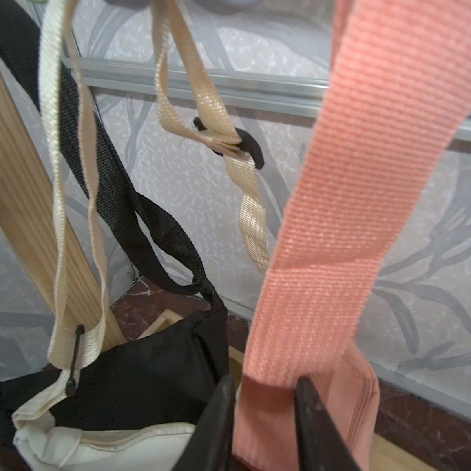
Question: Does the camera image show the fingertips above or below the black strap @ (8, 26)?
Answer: below

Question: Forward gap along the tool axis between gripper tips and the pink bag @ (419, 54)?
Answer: 0.6 cm

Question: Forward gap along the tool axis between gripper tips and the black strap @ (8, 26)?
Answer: 8.5 cm

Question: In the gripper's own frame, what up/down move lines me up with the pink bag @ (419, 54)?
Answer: 9.5 cm up

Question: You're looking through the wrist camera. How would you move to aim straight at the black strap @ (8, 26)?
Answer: 11.8 cm left; 11.4 cm up

